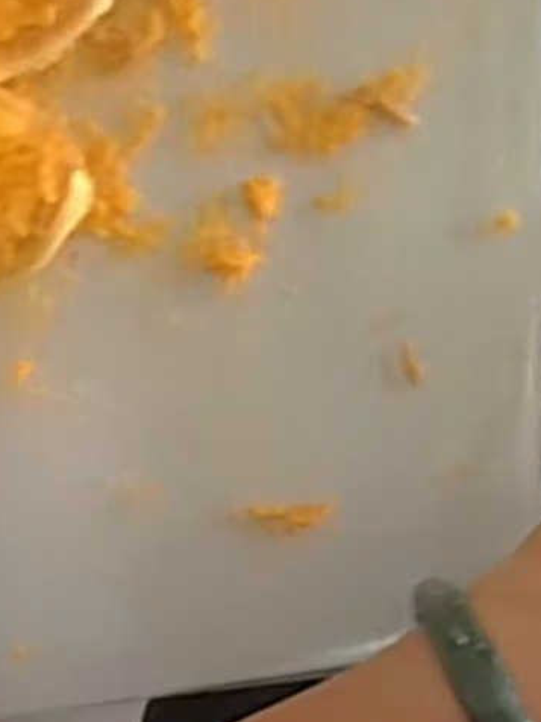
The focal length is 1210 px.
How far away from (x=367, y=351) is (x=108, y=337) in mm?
102

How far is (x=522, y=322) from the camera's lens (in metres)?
0.462

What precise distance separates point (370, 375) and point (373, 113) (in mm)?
98

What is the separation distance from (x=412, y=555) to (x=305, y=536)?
4.2 centimetres

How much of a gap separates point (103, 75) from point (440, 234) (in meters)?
0.144

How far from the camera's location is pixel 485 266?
466 mm

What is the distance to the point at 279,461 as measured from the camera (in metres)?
0.472

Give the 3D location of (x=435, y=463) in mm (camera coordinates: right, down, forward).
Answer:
(63, 39, 463)

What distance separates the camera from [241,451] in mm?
474

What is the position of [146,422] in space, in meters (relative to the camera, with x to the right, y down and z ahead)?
(-0.049, 0.024, 0.477)

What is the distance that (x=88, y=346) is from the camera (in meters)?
0.480

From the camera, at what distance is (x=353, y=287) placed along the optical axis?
470mm

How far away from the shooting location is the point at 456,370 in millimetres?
465

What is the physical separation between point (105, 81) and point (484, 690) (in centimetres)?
27.7

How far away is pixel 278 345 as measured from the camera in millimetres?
474

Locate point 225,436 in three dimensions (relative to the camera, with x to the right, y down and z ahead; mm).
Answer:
(-18, 30, 475)

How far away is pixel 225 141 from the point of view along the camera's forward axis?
478 millimetres

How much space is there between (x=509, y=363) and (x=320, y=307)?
7.4 cm
